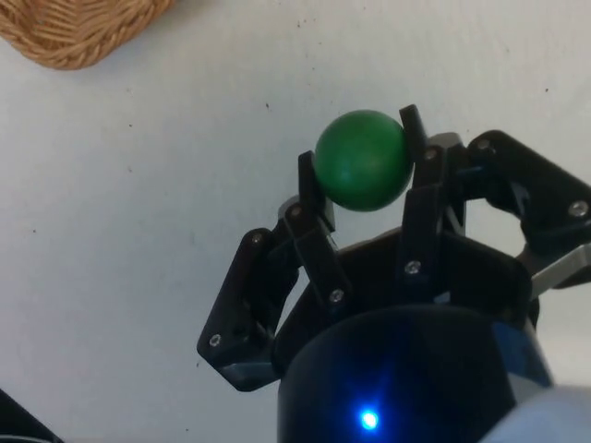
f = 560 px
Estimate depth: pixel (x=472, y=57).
I'd estimate 0.40 meters.
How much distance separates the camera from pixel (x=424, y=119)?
It's 0.43 meters away.
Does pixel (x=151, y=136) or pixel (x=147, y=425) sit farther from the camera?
Pixel (x=147, y=425) is the farther one.
